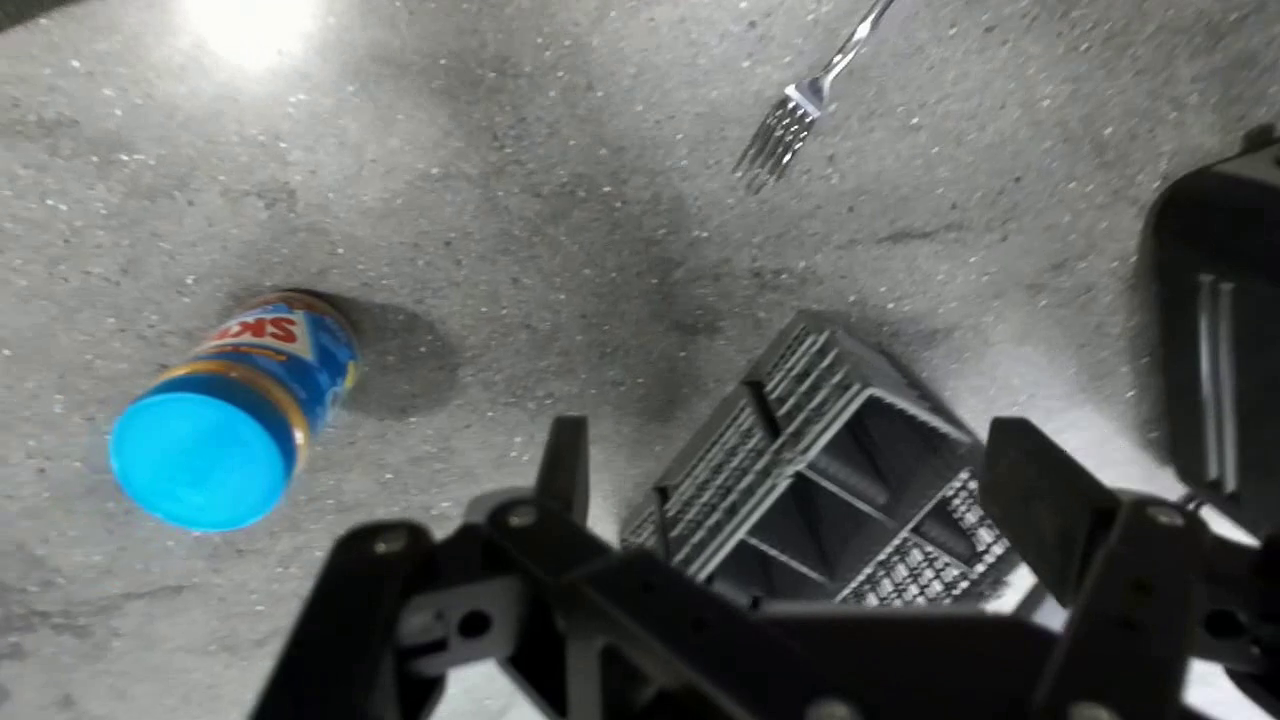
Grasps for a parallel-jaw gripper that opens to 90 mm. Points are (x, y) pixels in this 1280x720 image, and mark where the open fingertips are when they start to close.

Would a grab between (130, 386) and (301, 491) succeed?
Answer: Yes

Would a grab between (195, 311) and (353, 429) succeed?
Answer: No

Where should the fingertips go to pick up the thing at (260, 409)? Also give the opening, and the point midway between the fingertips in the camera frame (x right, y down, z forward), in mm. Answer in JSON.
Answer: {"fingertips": [[137, 372], [312, 482]], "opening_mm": 90, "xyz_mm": [-196, 32, 346]}

